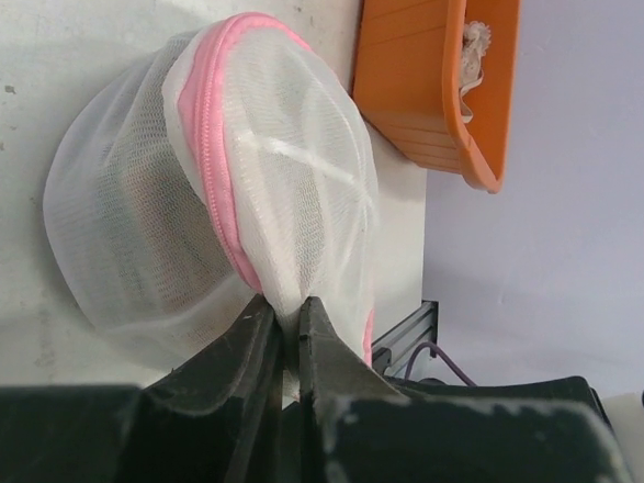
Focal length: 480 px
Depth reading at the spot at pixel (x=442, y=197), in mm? 734 millimetres.
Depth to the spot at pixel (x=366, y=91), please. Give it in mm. 435 millimetres.
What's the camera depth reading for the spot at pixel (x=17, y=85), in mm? 187 millimetres.
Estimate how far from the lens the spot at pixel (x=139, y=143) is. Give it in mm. 150 millimetres.
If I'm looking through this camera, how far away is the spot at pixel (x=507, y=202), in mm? 690 millimetres.
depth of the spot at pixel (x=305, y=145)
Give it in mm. 145 millimetres.
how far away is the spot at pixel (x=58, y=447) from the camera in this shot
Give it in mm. 30 millimetres.
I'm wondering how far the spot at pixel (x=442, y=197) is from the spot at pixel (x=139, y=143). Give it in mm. 633 millimetres.
